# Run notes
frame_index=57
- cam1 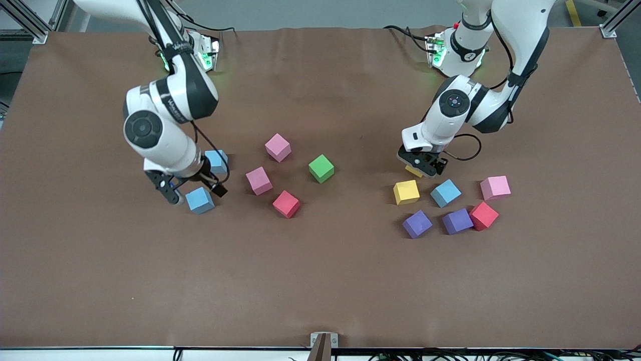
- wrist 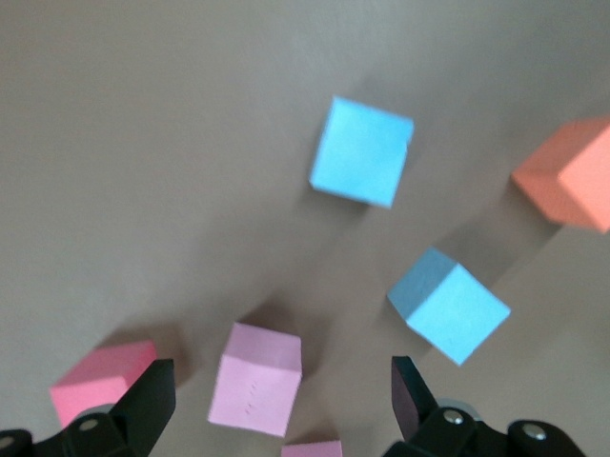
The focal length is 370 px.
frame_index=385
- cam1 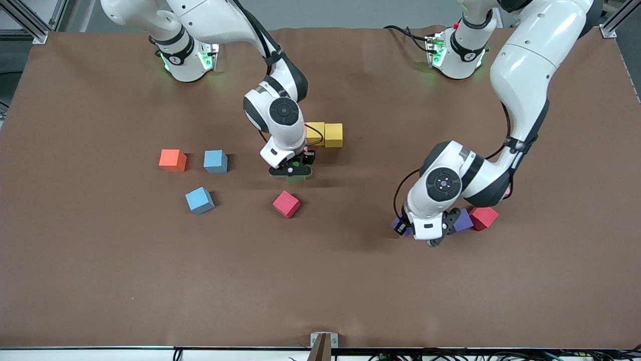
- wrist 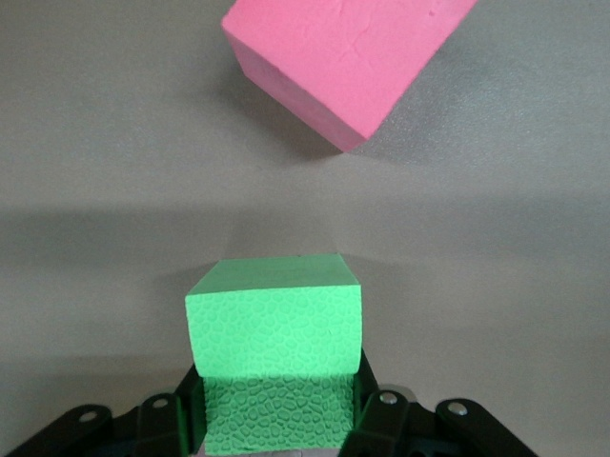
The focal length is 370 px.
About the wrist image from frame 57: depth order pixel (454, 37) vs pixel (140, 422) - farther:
Pixel (454, 37).
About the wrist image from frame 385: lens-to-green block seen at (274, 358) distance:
12.9 cm.
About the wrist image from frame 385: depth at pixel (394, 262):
18.9 cm.
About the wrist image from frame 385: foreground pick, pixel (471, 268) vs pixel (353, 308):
Pixel (353, 308).
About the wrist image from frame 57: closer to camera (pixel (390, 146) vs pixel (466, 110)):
Pixel (390, 146).
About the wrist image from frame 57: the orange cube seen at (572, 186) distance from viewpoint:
26.5 cm.
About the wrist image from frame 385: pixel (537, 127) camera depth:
18.1 cm.
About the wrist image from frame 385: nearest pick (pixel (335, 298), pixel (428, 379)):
Pixel (335, 298).
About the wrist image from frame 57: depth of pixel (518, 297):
34.5 cm.
